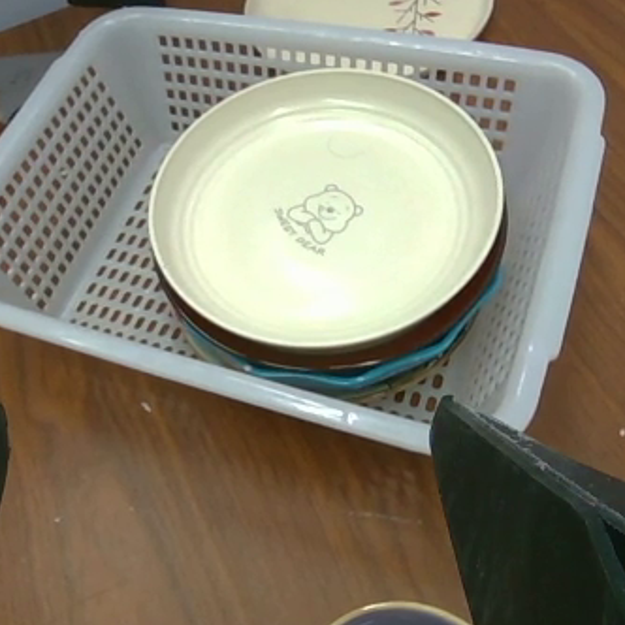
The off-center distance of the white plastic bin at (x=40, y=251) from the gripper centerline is 12.4 centimeters to the left.
